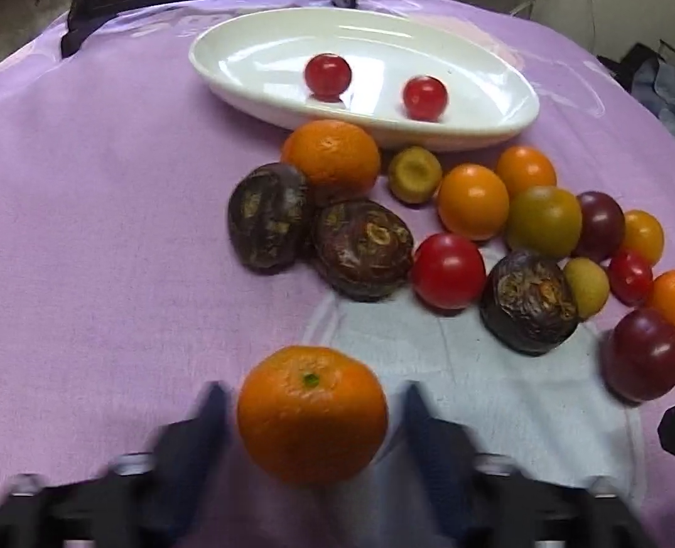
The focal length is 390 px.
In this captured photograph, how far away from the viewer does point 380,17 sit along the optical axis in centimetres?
32.3

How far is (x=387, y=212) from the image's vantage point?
0.157 metres

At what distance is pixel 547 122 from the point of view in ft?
0.925

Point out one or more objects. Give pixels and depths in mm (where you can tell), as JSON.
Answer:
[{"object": "orange mandarin", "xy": [312, 416], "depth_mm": 93}, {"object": "white oval dish", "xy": [481, 120]}]

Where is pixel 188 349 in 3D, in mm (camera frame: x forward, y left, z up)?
(130, 54, -27)

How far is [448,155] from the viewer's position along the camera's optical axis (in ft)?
0.713

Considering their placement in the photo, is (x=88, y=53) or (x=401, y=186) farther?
(x=88, y=53)

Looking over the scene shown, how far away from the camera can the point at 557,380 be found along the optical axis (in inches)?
5.46

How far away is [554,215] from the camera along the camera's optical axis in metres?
0.155

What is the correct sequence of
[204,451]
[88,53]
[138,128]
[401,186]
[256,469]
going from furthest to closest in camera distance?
[88,53]
[138,128]
[401,186]
[256,469]
[204,451]

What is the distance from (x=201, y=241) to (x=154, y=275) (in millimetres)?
25

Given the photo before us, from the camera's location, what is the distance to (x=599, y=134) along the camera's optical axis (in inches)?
11.30

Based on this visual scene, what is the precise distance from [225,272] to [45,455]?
0.103m

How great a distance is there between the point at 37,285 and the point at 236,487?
12.5 centimetres

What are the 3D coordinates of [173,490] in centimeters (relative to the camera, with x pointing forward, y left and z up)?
(6.5, 3.3, -4.4)

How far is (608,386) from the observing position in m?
0.139

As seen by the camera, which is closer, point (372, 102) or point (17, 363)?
point (17, 363)

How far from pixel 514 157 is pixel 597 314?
0.091 m
